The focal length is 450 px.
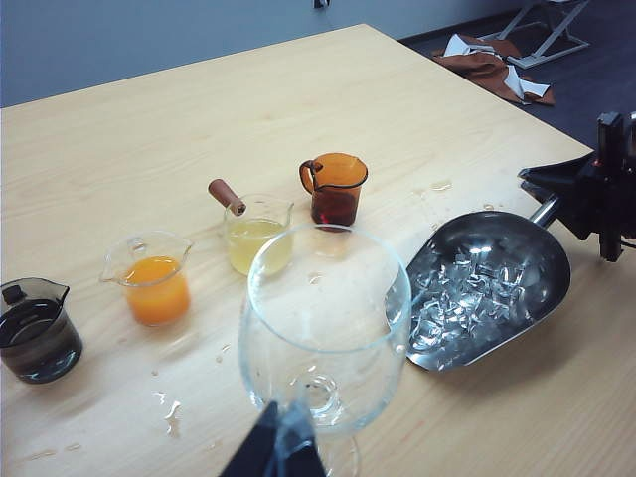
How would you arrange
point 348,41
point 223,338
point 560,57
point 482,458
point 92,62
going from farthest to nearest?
point 560,57 > point 92,62 > point 348,41 > point 223,338 > point 482,458

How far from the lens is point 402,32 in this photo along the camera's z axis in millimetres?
2562

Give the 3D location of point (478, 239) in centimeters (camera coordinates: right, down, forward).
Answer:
(14.5, 0.0, 43.1)

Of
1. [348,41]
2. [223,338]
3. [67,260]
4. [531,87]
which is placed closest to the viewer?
[223,338]

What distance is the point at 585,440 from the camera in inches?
13.50

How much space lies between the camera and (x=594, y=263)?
18.71 inches

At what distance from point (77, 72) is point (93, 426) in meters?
1.610

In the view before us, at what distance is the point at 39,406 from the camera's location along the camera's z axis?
33.0 centimetres

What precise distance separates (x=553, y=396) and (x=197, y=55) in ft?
6.087

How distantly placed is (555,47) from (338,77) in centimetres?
275.5

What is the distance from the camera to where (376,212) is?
50.5cm

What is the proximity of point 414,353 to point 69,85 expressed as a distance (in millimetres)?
1688

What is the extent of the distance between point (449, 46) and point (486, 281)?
8.200 ft

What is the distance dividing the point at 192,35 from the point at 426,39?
1532 millimetres

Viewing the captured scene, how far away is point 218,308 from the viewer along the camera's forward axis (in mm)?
400

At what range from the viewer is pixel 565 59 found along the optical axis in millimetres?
2752

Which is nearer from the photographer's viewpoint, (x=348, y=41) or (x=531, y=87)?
(x=348, y=41)

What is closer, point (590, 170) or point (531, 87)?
point (590, 170)

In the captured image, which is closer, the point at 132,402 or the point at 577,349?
the point at 132,402

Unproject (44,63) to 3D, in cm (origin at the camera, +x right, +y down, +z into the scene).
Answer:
(-93.4, -58.5, 149.6)

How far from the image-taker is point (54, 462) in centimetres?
30.4

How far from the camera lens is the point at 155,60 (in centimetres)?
173.2

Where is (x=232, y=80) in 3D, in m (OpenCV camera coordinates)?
(-0.143, -0.241, 0.686)
